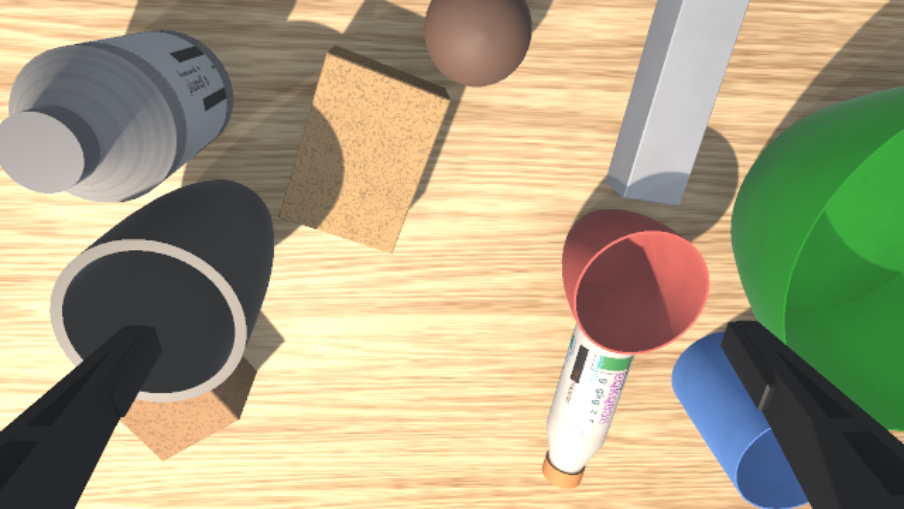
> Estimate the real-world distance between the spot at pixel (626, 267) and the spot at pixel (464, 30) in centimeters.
19.9cm
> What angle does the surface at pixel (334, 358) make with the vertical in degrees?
90°
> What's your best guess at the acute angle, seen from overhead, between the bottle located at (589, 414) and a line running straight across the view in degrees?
80°
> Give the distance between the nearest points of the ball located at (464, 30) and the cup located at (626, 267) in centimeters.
9.9cm
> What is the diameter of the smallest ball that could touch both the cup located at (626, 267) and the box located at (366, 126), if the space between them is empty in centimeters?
9.8cm
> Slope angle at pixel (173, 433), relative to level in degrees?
0°
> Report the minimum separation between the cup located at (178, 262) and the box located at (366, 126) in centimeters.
0.9cm
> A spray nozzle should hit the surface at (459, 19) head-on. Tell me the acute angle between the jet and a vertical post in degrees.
30°
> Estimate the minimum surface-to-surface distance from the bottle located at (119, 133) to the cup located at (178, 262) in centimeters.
0.9cm
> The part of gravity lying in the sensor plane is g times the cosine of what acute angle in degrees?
66°
